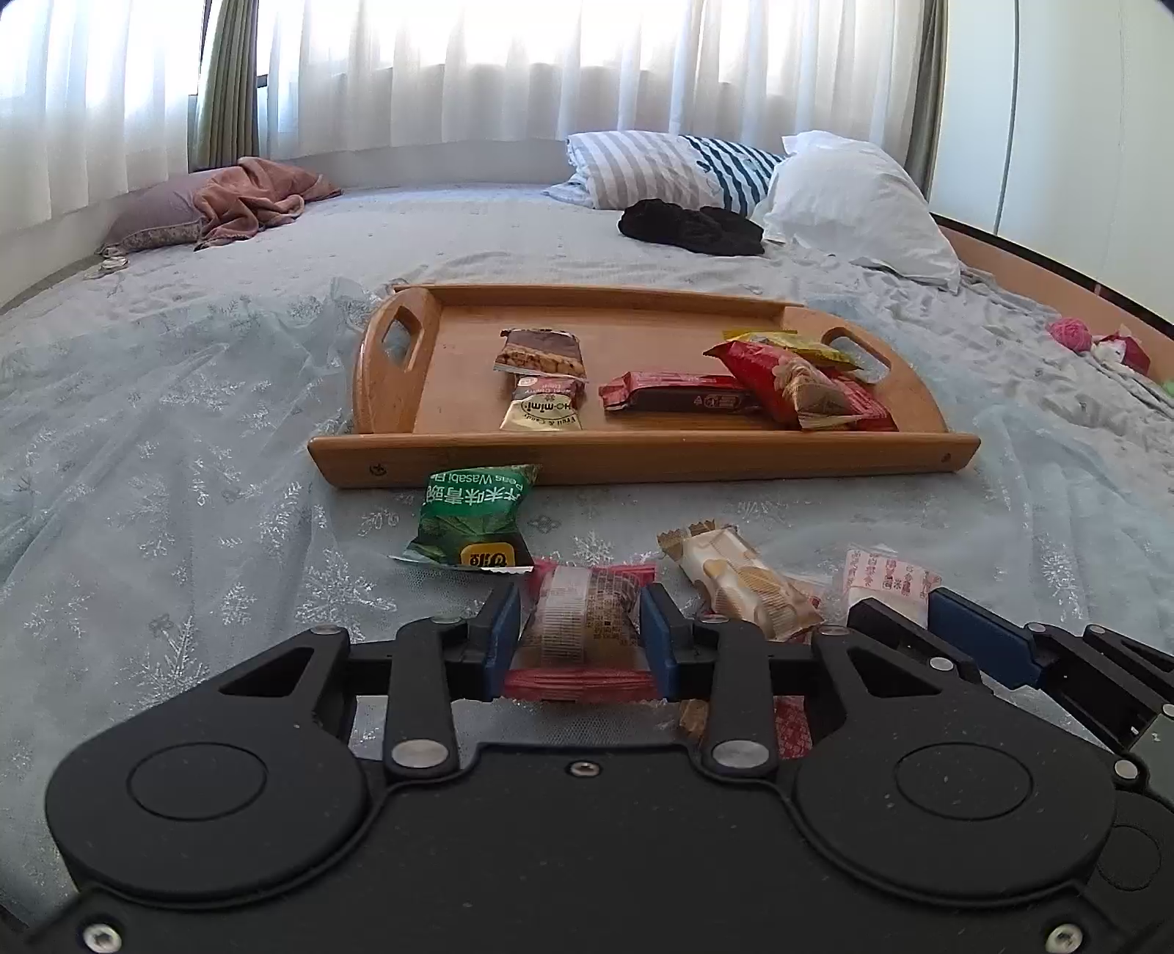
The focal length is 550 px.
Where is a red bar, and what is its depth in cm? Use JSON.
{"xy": [678, 392], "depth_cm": 29.8}
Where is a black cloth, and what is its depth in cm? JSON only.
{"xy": [694, 223], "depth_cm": 82.6}
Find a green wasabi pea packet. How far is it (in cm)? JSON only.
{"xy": [473, 517], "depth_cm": 19.9}
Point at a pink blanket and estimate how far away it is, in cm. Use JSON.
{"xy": [245, 195], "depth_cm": 89.6}
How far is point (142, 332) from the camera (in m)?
0.36
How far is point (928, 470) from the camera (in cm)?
28.5
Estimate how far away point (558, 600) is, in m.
0.15
